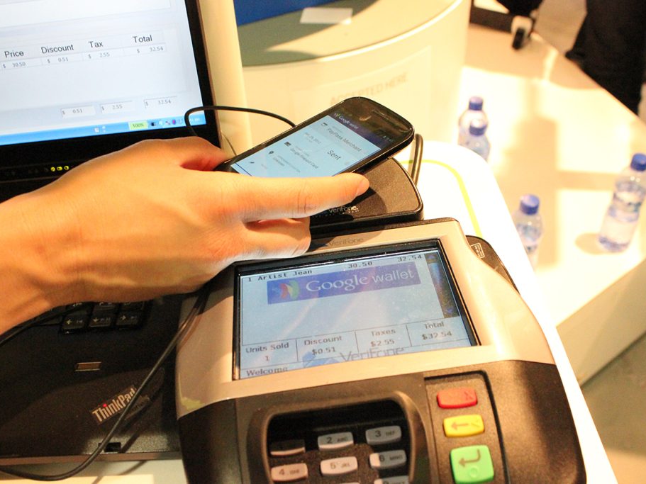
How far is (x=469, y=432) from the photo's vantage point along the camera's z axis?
33cm

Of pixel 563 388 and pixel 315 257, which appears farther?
pixel 315 257

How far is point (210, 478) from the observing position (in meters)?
0.34

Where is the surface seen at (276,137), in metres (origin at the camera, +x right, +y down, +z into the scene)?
(-0.04, -0.09, 0.49)

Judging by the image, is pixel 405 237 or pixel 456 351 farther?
pixel 405 237

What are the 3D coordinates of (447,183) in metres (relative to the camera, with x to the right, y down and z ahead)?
(0.12, -0.06, 0.57)

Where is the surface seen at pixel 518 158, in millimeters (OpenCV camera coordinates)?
(350, -150, 1042)

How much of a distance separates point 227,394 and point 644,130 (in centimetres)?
99

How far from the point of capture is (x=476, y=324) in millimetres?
373

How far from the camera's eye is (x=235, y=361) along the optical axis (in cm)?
37

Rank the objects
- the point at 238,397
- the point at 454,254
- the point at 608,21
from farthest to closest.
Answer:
1. the point at 608,21
2. the point at 454,254
3. the point at 238,397

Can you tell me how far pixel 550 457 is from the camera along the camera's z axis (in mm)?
328

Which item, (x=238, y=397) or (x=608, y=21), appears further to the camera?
(x=608, y=21)

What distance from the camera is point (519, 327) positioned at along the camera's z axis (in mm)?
377

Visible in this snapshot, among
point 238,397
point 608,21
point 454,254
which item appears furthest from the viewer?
point 608,21

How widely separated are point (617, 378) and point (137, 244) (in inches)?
35.3

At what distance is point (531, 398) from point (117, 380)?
0.28 meters

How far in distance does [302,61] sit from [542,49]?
0.80m

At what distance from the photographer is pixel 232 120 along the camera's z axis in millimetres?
523

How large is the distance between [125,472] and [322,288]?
0.61ft

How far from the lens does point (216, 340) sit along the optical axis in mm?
387

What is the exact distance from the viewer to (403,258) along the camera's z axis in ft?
1.38

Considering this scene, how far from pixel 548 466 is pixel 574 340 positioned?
0.58 metres
